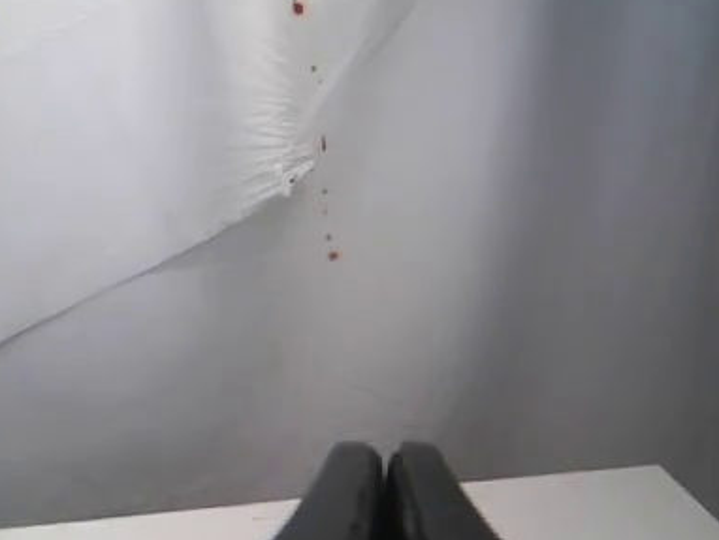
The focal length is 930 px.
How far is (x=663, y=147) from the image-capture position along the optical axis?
3.238ft

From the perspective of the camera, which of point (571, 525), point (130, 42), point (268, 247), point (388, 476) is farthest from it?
point (268, 247)

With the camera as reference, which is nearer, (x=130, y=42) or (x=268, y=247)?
(x=130, y=42)

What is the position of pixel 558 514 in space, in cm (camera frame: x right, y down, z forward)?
(14.5, 17.9, 67.2)

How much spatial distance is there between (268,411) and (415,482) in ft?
2.944

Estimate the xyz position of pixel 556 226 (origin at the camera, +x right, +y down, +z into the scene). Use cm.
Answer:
(21.0, -4.6, 98.9)

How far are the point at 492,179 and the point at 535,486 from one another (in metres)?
0.367

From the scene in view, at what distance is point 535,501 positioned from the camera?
0.694 m

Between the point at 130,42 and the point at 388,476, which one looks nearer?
the point at 388,476

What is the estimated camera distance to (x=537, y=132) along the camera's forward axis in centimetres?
97.2

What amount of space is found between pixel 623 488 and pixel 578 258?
1.111ft

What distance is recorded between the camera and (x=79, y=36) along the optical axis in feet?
2.906

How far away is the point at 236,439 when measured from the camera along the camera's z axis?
98.7 centimetres

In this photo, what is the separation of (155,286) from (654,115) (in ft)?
1.798

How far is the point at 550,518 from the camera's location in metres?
0.666

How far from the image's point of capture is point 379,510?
0.098 meters

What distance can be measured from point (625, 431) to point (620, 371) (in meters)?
0.072

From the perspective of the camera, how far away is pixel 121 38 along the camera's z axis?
2.925ft

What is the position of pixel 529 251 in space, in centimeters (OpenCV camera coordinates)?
(18.2, -2.0, 99.0)

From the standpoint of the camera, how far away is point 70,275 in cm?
92.7

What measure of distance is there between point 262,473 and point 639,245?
47.5 cm

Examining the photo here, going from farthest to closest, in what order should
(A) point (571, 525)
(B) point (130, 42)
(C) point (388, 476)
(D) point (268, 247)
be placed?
(D) point (268, 247), (B) point (130, 42), (A) point (571, 525), (C) point (388, 476)

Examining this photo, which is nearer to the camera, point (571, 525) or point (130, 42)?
point (571, 525)
